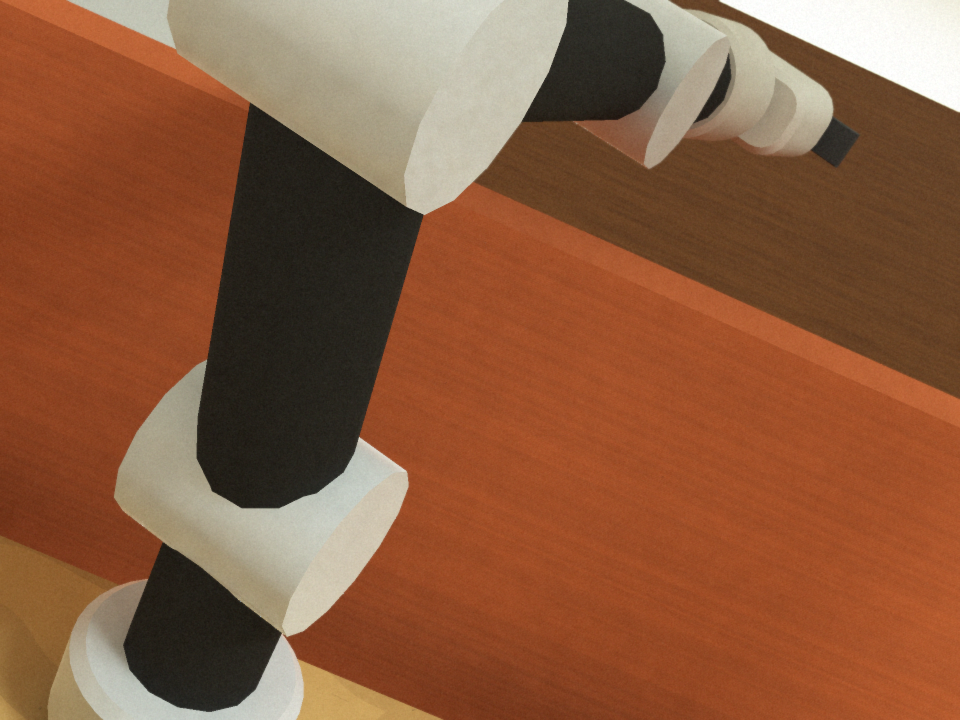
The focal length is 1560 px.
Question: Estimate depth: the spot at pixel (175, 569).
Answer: About 445 mm.

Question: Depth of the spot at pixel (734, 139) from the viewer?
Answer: Looks like 700 mm.

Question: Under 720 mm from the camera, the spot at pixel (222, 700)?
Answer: yes

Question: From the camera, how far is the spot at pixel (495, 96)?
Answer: I'd estimate 323 mm.

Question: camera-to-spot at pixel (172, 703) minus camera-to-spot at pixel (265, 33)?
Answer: The spot at pixel (172, 703) is 158 mm farther back.

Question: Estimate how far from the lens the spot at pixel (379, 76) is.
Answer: Around 297 mm.

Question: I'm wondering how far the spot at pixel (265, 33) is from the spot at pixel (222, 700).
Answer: Roughly 234 mm.

